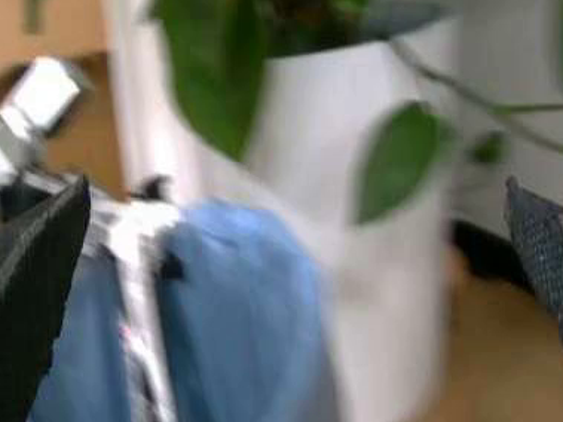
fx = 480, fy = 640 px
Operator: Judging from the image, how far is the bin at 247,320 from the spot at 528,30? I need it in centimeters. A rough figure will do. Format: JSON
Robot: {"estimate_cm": 69}
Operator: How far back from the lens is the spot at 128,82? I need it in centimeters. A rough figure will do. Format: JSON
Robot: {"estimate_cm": 95}
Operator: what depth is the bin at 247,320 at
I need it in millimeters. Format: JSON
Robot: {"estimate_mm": 343}
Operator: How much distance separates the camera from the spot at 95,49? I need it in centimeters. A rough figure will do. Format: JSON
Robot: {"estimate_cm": 101}
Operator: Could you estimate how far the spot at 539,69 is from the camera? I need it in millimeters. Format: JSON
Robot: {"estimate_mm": 810}
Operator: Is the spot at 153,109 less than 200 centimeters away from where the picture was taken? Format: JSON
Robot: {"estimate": true}
